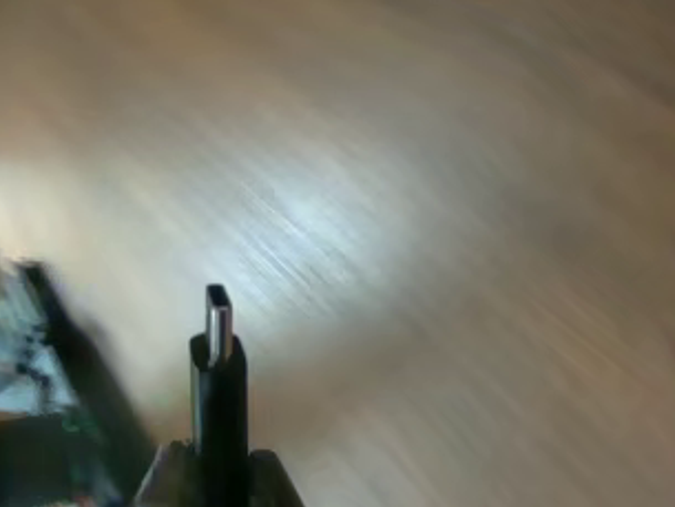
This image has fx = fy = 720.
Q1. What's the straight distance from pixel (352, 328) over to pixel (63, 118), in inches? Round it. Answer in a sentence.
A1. A straight line from pixel (352, 328) to pixel (63, 118) would be 13 inches long.

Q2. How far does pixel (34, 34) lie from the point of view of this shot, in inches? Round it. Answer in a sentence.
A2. Along the camera's viewing axis, pixel (34, 34) is 23 inches out.

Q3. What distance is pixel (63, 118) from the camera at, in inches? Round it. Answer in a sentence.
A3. Pixel (63, 118) is at a depth of 21 inches.

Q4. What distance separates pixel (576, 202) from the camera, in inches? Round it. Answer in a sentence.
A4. The camera's distance to pixel (576, 202) comes out to 9 inches.

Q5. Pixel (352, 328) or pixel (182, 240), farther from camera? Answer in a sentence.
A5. Of the two, pixel (352, 328) and pixel (182, 240), the farther is pixel (182, 240).

